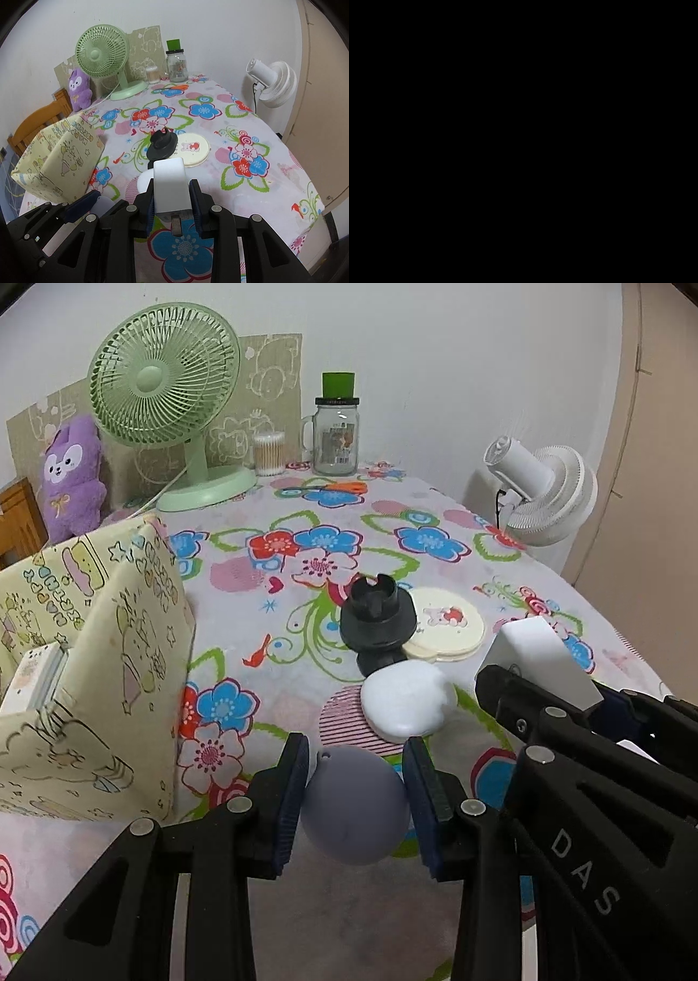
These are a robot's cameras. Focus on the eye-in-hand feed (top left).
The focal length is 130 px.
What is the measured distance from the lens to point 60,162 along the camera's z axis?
0.144 m

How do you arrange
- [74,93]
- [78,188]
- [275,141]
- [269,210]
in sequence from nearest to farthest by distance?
[269,210] → [78,188] → [275,141] → [74,93]

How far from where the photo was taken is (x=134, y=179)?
0.670ft

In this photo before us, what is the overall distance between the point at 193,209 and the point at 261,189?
0.130m

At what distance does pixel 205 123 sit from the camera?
27.8 centimetres

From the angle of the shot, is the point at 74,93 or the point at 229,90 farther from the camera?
the point at 229,90

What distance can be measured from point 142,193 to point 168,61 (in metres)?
0.521

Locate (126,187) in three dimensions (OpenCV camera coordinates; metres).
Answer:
(-0.073, 0.060, 0.196)

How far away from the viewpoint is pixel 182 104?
35.4 centimetres

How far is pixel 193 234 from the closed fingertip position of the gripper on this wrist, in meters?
0.068

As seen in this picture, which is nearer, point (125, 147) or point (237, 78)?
point (125, 147)

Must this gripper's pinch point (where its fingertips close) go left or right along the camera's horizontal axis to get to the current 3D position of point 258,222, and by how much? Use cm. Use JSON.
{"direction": "right", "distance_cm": 4.9}

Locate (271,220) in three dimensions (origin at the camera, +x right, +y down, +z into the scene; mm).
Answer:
(126, 92, 119)

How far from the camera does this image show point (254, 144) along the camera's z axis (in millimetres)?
214

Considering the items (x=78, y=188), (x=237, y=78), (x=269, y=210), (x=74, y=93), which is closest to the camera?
(x=269, y=210)

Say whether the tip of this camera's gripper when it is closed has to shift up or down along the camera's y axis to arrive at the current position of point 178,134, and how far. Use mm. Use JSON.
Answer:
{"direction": "up", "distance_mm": 65}

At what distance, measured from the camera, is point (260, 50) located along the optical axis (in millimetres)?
509

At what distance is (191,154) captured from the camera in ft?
0.693

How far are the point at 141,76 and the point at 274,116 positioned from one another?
3.524 feet

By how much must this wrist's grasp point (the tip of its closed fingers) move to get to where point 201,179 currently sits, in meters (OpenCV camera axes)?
(0.040, 0.007, 0.057)

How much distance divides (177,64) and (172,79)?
0.067 m

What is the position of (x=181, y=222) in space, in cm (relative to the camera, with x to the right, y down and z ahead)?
(1.1, 9.0, 14.7)

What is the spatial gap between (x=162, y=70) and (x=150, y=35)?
194mm

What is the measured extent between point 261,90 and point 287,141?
808 millimetres

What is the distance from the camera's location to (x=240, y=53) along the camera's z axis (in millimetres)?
536

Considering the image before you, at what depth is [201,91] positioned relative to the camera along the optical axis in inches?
15.99

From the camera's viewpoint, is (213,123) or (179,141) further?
(213,123)
